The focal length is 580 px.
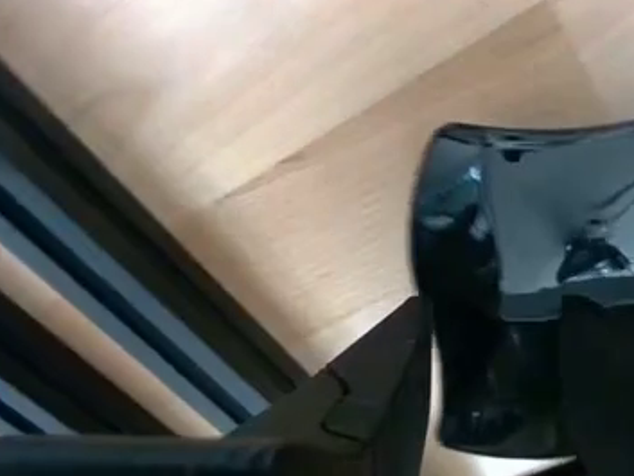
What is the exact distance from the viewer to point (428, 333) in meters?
0.09

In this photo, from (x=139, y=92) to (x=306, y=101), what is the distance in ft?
0.13

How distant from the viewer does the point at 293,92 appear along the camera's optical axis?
139mm

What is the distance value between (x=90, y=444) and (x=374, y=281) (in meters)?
0.13

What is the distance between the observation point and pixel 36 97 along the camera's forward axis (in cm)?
15.2

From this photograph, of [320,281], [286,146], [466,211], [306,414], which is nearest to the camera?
[306,414]

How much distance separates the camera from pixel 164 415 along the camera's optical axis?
0.21 metres

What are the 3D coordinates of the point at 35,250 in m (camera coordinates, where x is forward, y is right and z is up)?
(0.158, -0.068, -0.003)

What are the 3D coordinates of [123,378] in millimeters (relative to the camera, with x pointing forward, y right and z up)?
(201, -60, -45)

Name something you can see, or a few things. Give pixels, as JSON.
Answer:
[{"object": "held black dish", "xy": [633, 248]}]

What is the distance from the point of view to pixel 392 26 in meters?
0.13

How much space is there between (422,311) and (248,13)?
0.257 ft

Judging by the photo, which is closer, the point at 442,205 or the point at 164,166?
the point at 442,205

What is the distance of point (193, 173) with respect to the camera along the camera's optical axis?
6.13 inches

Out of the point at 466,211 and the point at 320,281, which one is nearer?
the point at 466,211

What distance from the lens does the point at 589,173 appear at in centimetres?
9.5

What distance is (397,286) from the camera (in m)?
0.16
